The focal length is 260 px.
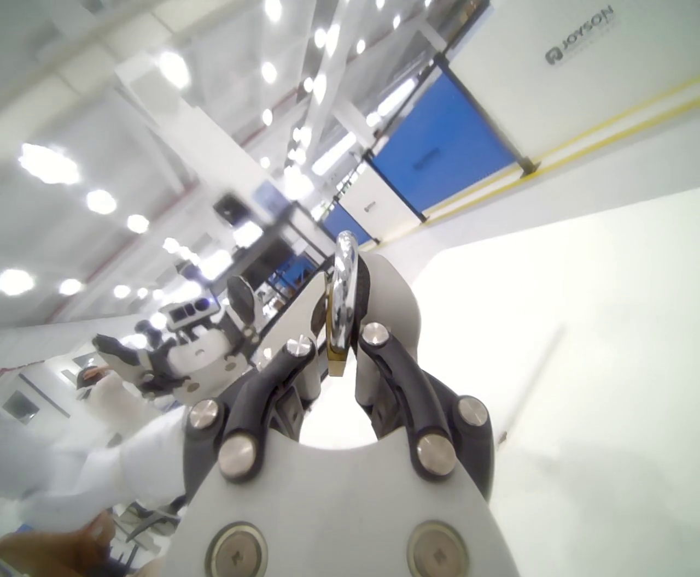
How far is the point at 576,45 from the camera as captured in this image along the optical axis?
4.351 feet

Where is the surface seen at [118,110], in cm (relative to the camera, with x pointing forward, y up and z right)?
(288.6, 197.8, -261.4)

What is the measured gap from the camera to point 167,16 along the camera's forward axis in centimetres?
219.1

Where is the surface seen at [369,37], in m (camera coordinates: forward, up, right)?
(4.856, 4.690, 0.535)

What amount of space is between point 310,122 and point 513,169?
4.606 meters

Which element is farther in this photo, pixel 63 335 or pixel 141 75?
pixel 63 335

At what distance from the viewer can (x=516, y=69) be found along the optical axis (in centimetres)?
164.3

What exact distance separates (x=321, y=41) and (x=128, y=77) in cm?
346.3

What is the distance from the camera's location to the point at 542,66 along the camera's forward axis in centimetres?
152.8

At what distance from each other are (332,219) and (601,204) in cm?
380.0

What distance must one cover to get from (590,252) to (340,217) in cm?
424.4

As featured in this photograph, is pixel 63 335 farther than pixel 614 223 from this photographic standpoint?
Yes

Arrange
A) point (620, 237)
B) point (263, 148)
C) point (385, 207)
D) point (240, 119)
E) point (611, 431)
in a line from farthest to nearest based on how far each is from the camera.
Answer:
point (263, 148), point (240, 119), point (385, 207), point (620, 237), point (611, 431)

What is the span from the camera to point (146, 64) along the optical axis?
218.7cm

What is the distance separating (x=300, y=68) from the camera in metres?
4.513

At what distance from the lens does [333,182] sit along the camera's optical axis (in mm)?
6384

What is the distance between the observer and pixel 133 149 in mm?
3459
